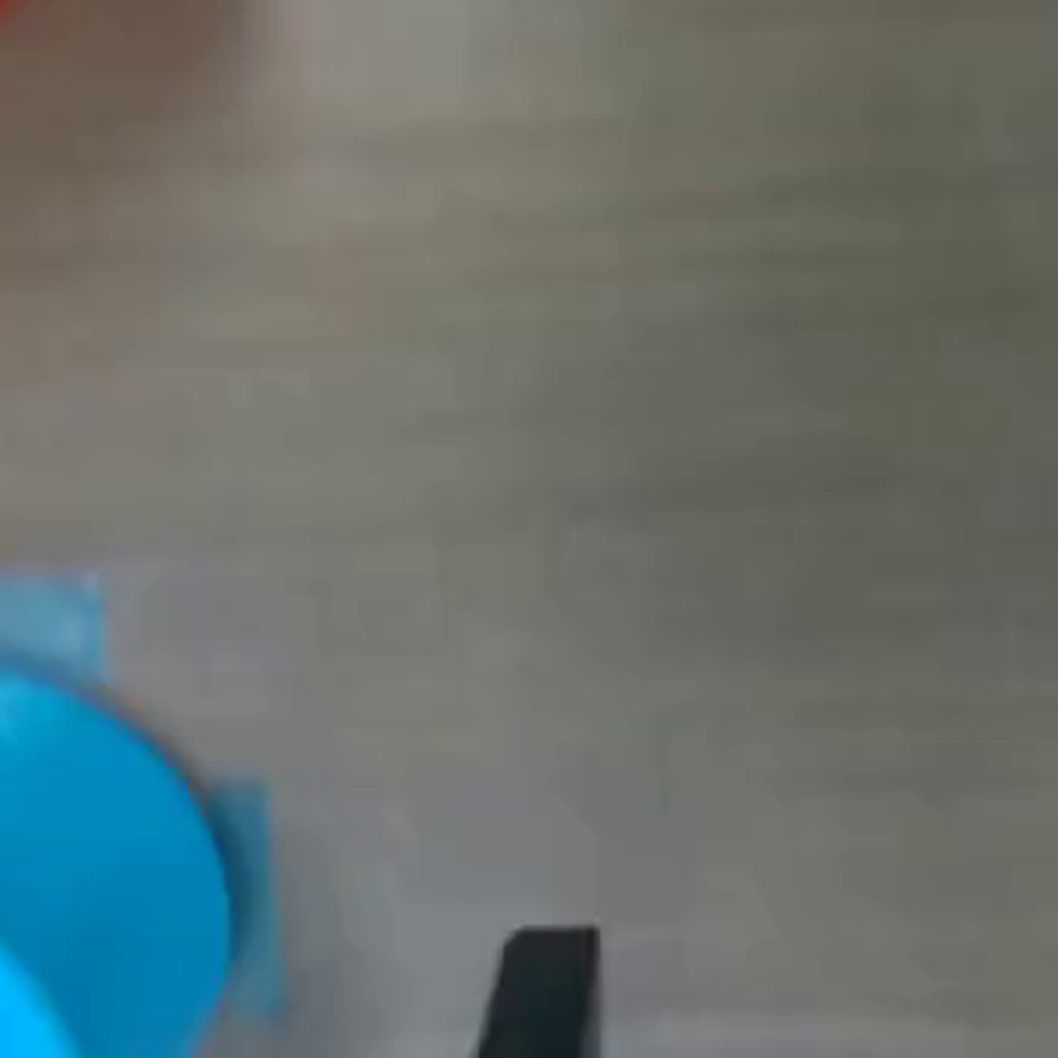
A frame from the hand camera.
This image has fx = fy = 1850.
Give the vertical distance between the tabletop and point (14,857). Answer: 5.3 centimetres.
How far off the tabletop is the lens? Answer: 27.9 centimetres.
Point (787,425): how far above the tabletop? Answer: 0.0 centimetres.
